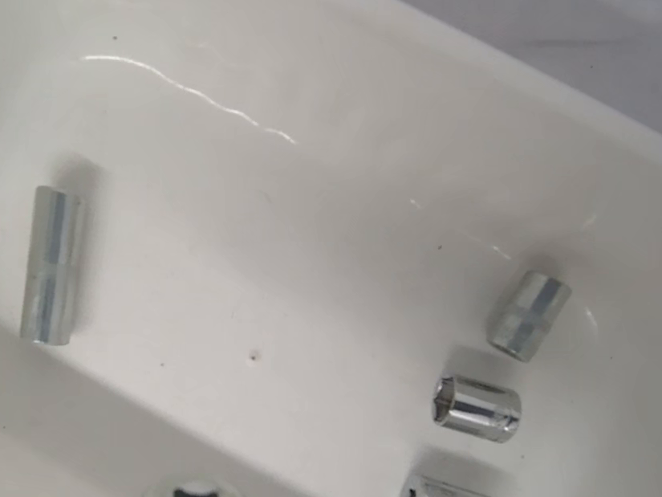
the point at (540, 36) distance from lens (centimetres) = 20.4
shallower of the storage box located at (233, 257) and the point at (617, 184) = point at (617, 184)
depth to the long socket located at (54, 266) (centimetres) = 16.3
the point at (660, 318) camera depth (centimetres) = 19.9
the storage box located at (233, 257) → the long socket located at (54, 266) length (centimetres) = 5.9
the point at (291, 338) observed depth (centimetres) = 18.4
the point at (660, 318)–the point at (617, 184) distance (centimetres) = 7.0
